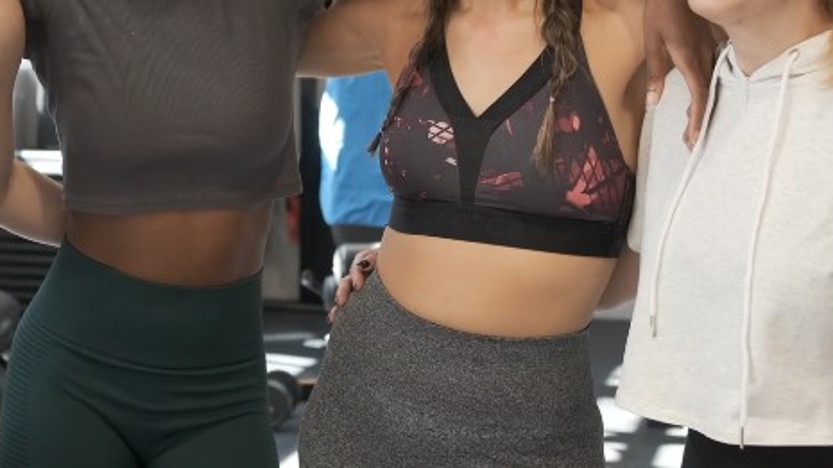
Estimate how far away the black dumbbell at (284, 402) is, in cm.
491.2
